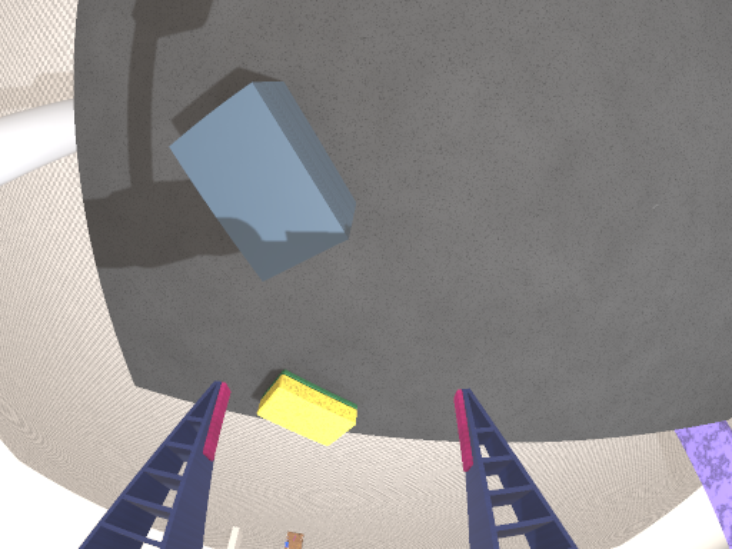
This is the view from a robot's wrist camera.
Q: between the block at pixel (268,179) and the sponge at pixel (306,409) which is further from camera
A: sponge
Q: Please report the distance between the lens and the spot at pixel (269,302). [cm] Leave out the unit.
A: 30
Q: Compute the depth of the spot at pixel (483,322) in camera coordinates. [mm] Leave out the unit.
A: 303
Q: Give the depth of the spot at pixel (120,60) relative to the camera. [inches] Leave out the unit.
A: 8
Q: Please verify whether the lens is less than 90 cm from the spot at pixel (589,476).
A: No.
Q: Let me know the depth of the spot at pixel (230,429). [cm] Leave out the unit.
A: 161
